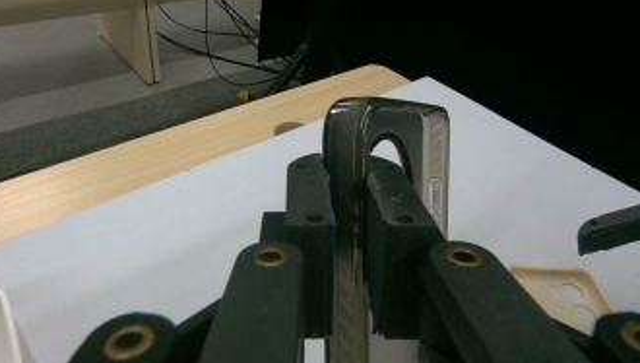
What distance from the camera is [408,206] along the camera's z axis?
0.09m

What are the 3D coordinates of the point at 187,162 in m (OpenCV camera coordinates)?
(-0.143, -0.021, 0.449)

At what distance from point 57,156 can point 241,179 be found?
1.22 metres

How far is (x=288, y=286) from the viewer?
6.5 cm

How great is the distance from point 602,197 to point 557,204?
0.06 m

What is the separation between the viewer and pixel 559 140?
1.00m

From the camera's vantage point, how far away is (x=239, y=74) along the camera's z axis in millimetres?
1847

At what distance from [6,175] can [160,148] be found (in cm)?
112.1

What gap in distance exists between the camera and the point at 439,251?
75mm

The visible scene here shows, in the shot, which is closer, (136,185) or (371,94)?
(136,185)

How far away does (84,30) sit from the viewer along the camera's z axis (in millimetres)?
1992

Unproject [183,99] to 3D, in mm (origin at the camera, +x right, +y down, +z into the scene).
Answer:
(-551, -329, 1664)

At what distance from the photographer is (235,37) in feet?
6.87

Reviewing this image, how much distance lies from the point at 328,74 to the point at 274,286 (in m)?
1.55

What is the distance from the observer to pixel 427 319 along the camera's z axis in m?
0.08

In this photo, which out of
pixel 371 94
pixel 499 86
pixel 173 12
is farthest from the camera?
pixel 173 12

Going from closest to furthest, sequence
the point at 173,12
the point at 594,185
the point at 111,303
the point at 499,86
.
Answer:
the point at 111,303 → the point at 594,185 → the point at 499,86 → the point at 173,12

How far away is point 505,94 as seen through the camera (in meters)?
1.07

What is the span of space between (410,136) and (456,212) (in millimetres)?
325

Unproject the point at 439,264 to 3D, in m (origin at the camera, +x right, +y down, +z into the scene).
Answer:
(0.020, 0.014, 0.071)

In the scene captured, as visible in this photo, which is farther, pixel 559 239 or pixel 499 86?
pixel 499 86

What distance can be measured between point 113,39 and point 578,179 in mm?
1937

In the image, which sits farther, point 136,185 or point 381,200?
point 136,185
